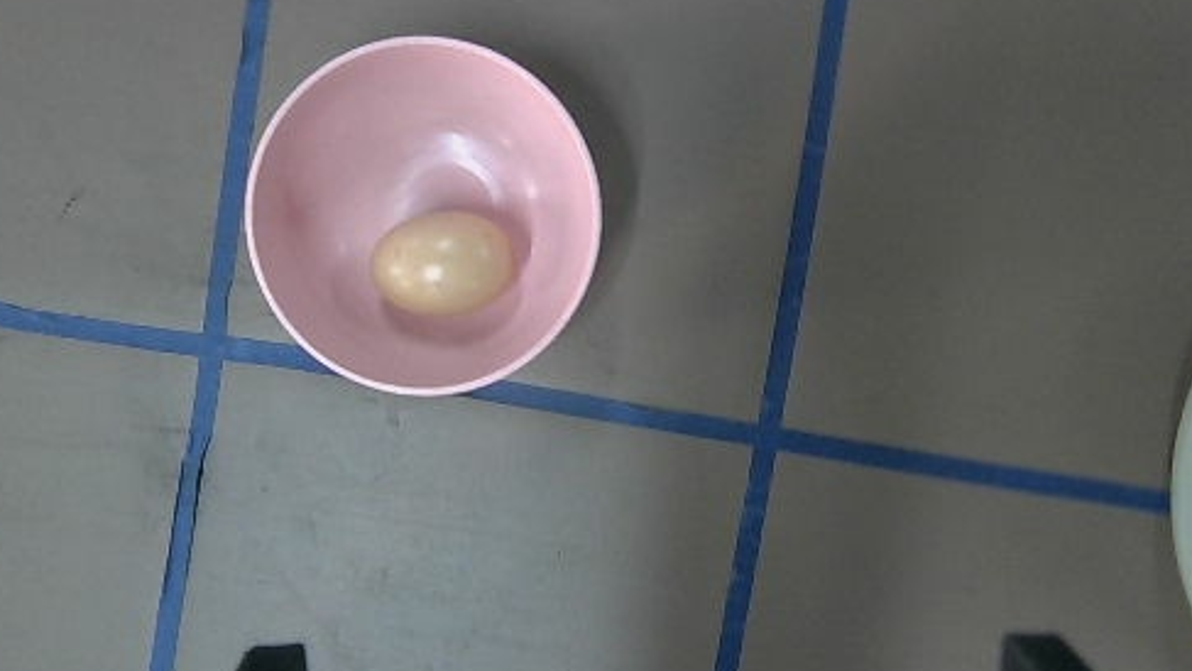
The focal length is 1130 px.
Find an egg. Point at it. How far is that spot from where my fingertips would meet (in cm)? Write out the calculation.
Where the fingertips would meet: pixel (644, 667), depth ≈ 16.0 cm
Egg: pixel (444, 263), depth ≈ 45.0 cm
Ahead = object depth − fingertip depth = 45.0 − 16.0 = 29.0 cm
Right of the fingertips ≈ -5.8 cm
Down from the fingertips ≈ -5.5 cm
Total distance = √(ahead² + right² + down²) = √(29.0² + (-5.8)² + (-5.5)²) = 30.1 cm
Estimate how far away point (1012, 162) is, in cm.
47.5
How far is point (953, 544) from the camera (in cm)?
48.1
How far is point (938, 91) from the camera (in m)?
0.475
